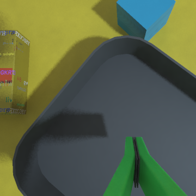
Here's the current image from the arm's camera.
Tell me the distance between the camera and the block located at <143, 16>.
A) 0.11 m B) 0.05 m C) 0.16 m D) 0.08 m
C
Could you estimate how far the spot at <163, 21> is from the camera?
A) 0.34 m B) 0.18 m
B
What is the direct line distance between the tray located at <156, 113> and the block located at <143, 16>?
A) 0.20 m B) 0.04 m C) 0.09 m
C
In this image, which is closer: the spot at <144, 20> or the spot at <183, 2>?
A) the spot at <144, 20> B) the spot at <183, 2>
A
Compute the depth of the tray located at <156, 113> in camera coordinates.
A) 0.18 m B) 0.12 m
A
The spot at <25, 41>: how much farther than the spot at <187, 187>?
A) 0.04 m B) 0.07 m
A
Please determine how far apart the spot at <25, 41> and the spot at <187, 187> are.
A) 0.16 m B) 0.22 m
B
